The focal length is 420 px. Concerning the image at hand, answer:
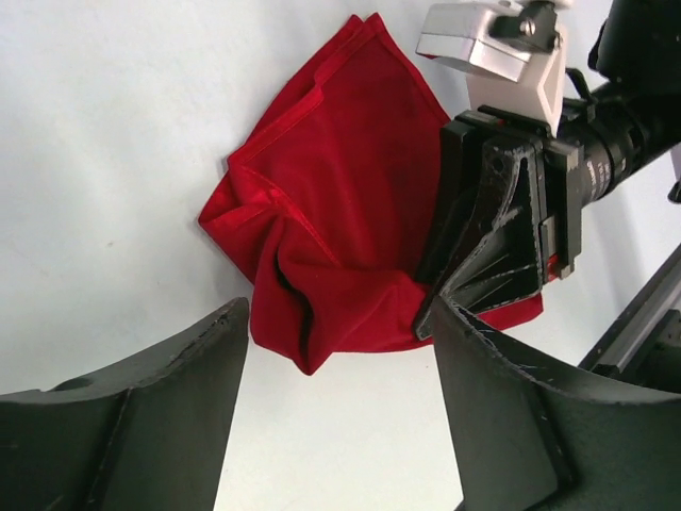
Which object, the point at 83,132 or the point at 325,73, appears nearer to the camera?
the point at 83,132

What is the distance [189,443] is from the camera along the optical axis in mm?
91

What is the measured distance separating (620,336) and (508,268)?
316 millimetres

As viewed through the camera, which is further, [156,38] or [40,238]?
[156,38]

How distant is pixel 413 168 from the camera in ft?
0.919

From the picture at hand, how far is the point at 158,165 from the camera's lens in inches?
7.59

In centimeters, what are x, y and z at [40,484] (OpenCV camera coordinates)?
(-3.8, 2.9, 5.1)

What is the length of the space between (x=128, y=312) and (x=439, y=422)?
21.0 cm

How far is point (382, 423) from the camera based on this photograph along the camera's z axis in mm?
254

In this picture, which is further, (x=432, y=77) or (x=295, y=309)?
(x=432, y=77)

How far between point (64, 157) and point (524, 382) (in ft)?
0.625

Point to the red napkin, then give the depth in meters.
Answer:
(341, 203), 0.244 meters

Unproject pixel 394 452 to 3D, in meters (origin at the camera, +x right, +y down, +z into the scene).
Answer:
(0.032, 0.124, 0.257)

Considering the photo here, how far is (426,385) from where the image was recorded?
0.909 feet

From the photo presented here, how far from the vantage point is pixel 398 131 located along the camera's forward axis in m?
0.275

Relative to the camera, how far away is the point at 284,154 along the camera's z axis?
0.228 meters

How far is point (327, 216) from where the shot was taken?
0.790ft

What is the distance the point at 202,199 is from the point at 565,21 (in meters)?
0.423
